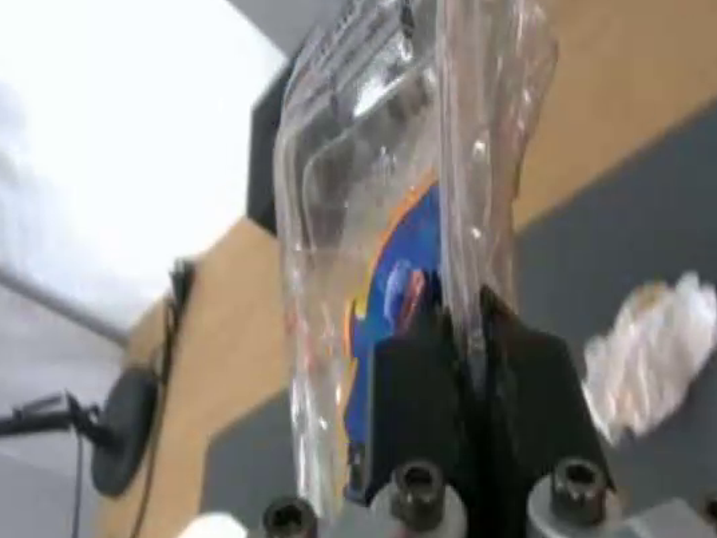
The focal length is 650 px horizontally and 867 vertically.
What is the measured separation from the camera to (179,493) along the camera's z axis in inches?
30.62

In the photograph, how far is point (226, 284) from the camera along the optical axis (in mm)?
873

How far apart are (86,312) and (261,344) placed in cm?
48.3

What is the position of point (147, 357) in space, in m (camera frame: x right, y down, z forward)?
(-0.317, 0.102, 0.999)

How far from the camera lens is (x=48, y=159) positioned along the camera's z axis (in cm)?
87.9

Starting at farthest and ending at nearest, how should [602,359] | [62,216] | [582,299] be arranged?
[62,216], [582,299], [602,359]

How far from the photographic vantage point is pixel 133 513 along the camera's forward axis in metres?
0.85

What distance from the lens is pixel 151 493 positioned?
0.83 metres

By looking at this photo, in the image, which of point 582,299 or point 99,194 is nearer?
point 582,299

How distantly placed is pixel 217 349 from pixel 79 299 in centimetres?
37.3

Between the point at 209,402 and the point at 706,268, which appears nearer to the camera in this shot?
the point at 706,268

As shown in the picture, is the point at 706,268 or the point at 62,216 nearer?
the point at 706,268

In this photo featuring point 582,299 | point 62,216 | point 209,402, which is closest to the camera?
point 582,299

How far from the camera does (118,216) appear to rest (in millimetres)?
950

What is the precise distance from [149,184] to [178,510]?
33.7cm

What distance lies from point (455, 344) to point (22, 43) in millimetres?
777

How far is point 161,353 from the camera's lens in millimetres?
962

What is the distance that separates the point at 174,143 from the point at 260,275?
174mm

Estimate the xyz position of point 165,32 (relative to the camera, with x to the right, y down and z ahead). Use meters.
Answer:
(-0.213, -0.195, 0.748)

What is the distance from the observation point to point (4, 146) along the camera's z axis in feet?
2.85

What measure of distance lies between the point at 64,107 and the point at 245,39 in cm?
24.5

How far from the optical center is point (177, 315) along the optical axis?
952 mm

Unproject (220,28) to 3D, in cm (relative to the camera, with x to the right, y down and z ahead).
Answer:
(-15.2, -19.9, 74.4)
